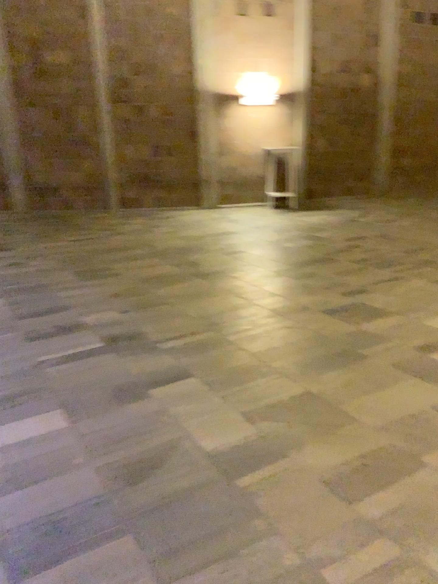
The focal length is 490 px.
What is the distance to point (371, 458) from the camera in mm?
2078

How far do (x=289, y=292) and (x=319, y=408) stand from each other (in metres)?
1.92

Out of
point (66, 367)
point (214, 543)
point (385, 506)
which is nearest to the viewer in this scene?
point (214, 543)

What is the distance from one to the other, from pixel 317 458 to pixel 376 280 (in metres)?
2.75

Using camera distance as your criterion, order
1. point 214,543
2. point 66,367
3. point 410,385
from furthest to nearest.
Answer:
point 66,367 > point 410,385 > point 214,543

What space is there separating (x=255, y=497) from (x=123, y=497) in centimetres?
52

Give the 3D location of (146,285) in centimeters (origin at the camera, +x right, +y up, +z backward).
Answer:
(-70, 0, -469)

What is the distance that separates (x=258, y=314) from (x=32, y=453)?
2.04 m

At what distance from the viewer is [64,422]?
2.45 meters

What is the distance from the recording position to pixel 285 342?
3.30 metres

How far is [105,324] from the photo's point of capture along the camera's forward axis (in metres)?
3.76

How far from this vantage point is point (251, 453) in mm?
2150

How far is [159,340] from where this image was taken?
11.2 ft

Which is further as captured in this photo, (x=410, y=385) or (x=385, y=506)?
(x=410, y=385)

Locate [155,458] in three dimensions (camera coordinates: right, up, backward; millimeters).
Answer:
(-279, -766, -2150)

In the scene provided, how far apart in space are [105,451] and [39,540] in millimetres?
524

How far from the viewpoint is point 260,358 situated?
308 centimetres

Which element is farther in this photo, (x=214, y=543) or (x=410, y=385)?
(x=410, y=385)

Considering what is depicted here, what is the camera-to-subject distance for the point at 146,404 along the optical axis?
2.60 metres

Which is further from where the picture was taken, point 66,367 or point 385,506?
point 66,367

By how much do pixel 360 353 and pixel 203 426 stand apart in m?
1.23

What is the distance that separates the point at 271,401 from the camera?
2572 millimetres

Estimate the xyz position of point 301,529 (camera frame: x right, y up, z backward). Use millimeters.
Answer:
(295, -865, -1723)
